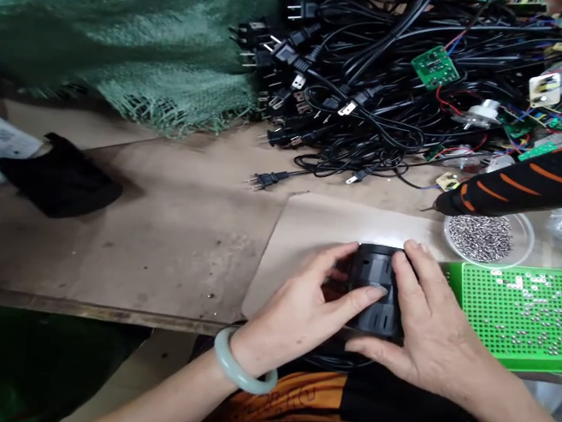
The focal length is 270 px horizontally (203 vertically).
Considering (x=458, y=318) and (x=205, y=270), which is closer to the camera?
(x=458, y=318)

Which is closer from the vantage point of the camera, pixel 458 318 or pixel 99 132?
pixel 458 318

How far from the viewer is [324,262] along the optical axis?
26.7 centimetres

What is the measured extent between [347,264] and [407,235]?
0.103 meters

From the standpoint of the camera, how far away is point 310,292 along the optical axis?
0.244m

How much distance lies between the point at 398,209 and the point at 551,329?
28.1cm

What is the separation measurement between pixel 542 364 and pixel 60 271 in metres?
0.583

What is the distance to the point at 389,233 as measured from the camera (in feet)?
1.113

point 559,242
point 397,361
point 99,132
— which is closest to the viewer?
point 397,361

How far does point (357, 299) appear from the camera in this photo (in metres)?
0.242

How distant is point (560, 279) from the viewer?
11.76 inches

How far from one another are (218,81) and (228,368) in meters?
0.364

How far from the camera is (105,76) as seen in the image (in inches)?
12.32

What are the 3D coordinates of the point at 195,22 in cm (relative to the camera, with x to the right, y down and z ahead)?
(-7.7, -23.3, 26.7)

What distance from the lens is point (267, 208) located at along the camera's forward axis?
362 mm

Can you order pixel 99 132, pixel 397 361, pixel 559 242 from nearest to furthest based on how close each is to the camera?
1. pixel 397 361
2. pixel 559 242
3. pixel 99 132

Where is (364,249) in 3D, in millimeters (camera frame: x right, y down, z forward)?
(93, 57, 290)

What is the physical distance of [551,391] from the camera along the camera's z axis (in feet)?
1.721

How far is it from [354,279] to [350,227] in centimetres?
9.4

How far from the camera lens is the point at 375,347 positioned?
0.232 meters

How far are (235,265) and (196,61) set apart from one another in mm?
302

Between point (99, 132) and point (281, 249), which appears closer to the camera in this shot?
point (281, 249)

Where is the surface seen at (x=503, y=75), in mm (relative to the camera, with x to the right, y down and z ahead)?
(277, -226, 279)
